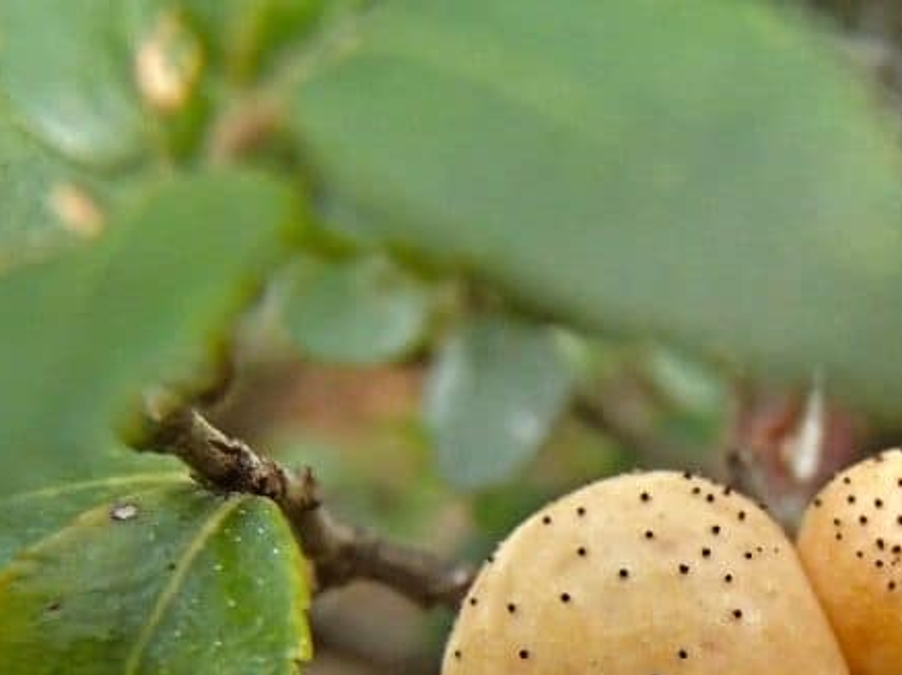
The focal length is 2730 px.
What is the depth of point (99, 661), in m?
0.117
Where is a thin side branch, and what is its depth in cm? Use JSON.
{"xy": [311, 515], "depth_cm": 12.5}
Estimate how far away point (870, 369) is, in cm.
8.2
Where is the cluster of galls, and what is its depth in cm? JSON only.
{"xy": [781, 645], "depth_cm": 12.4}
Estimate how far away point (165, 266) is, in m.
0.084
